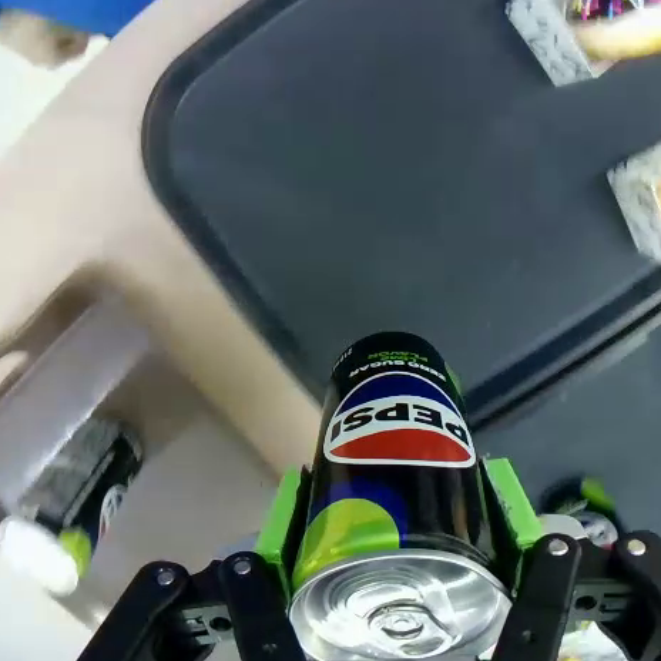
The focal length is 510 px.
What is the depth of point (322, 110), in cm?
24.6
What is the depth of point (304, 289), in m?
0.285
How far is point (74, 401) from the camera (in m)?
0.306
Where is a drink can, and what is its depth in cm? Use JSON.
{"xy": [398, 487], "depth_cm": 10.9}
